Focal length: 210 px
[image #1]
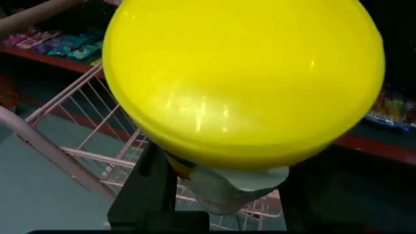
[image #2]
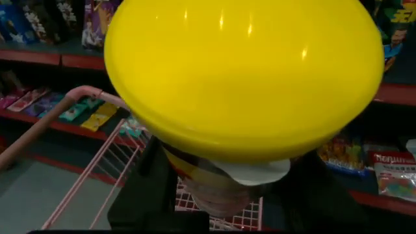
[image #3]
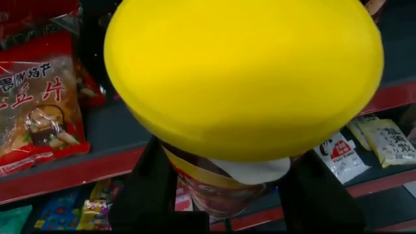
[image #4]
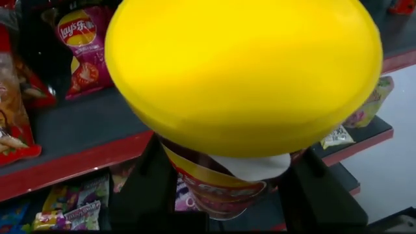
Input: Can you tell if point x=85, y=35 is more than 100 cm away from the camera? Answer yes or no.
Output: No.
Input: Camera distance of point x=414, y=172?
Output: Approximately 134.0 cm.
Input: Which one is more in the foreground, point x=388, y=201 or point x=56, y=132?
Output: Point x=56, y=132, it seems.
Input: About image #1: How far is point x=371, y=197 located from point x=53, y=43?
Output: It's about 173.6 cm.
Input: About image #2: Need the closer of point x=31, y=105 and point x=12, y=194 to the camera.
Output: Point x=31, y=105 is closer.
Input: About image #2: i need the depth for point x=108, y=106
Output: 112.3 cm or so.
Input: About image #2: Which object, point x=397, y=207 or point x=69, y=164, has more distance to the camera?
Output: Point x=69, y=164 is deeper.
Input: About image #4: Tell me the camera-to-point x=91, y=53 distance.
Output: That's 42.1 cm.
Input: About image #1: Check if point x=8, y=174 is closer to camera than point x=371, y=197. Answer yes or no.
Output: No.
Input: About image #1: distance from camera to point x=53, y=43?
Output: Roughly 113.6 cm.
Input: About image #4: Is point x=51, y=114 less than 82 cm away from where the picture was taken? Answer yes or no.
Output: Yes.
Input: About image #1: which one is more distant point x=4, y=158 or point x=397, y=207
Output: Point x=4, y=158 is further away.
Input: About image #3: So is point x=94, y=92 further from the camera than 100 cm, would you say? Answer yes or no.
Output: No.
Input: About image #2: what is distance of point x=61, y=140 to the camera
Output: About 159.6 cm.
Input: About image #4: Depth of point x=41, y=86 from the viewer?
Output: Point x=41, y=86 sits about 44.7 cm away.
